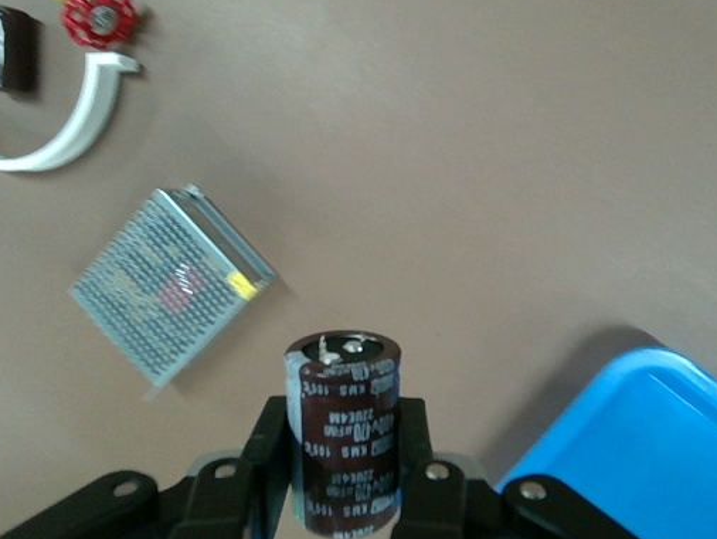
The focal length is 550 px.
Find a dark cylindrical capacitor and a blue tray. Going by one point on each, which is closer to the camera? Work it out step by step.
Dark cylindrical capacitor: pixel (340, 372), depth ≈ 13.1 cm
Blue tray: pixel (659, 446), depth ≈ 38.0 cm
Comparison: 13.1 < 38.0
Closer: dark cylindrical capacitor
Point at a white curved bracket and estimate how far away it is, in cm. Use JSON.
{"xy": [105, 67], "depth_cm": 40.5}
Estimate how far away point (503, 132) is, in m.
0.381
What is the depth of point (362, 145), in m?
0.398
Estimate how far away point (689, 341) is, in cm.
37.3
